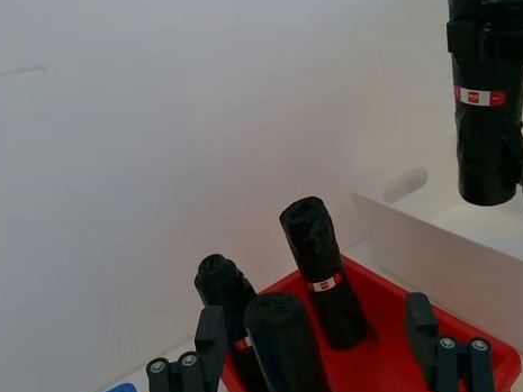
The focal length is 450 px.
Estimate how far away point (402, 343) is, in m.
0.425
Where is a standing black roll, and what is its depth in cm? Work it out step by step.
Pixel: (286, 348)
Endpoints: (257, 361), (316, 342)
Apparent span = √((316 − 257)² + (361 − 342)²) = 62 px
Physical span ≈ 4.0 cm
Depth = focal length × physical span ÷ apparent span = 450 × 4.0 ÷ 62 = 29.0 cm
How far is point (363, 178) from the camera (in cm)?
56.7
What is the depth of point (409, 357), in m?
0.415
